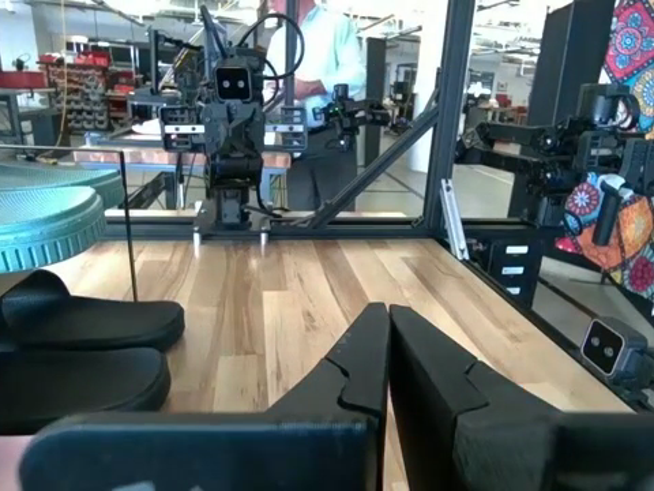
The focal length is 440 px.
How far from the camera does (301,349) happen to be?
44.4 centimetres

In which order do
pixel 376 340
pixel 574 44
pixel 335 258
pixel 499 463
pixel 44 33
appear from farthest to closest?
pixel 44 33 → pixel 574 44 → pixel 335 258 → pixel 376 340 → pixel 499 463

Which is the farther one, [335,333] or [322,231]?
[322,231]

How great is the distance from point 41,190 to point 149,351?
0.161m

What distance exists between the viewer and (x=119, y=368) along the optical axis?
14.29 inches

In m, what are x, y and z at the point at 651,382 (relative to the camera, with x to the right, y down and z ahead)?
(0.287, 0.121, 0.369)

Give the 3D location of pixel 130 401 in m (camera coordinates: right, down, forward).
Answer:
(-0.144, 0.115, 0.331)

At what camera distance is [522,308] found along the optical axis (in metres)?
0.551

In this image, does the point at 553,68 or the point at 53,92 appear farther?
the point at 53,92

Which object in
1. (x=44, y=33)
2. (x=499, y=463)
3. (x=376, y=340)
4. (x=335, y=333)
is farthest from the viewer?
(x=44, y=33)

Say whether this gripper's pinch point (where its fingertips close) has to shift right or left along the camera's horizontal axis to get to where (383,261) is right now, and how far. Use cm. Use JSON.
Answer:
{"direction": "right", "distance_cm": 7.3}

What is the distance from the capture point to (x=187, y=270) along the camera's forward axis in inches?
24.56

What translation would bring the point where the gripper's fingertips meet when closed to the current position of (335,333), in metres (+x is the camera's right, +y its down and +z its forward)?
(-0.007, 0.075, 0.370)

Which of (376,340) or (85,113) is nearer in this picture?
(376,340)

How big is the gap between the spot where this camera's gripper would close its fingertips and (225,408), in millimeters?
292

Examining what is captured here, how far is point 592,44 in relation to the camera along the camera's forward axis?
104.81 inches

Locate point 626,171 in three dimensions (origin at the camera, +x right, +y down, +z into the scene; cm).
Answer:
(46.3, -11.5, 65.1)

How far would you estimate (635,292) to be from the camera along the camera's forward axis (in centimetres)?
241.1

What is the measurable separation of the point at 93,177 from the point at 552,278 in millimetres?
3051

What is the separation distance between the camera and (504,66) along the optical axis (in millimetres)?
4321

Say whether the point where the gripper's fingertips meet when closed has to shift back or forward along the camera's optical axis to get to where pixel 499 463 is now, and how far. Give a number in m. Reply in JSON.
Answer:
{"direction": "back", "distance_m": 0.062}

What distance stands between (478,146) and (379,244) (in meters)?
0.370

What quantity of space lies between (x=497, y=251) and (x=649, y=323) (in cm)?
203.0

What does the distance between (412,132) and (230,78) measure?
32.0 centimetres

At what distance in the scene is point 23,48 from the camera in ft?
16.451

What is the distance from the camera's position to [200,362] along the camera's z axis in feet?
1.373

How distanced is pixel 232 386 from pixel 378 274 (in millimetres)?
310
